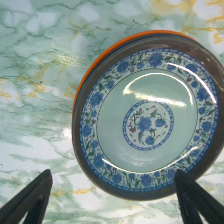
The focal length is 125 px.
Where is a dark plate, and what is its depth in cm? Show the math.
Pixel: (223, 93)
Edges: (95, 184), (205, 48)
Apparent size = sqrt((205 - 95)**2 + (184 - 48)**2) = 175 px
Physical size ~ 14.8 cm
Depth = focal length * physical size / apparent size = 125 * 14.8 / 175 = 10.6 cm
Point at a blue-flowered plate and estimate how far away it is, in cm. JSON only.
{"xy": [148, 124], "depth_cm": 12.8}
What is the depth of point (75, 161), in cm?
17.1
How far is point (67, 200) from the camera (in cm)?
19.4
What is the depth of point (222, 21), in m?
0.126
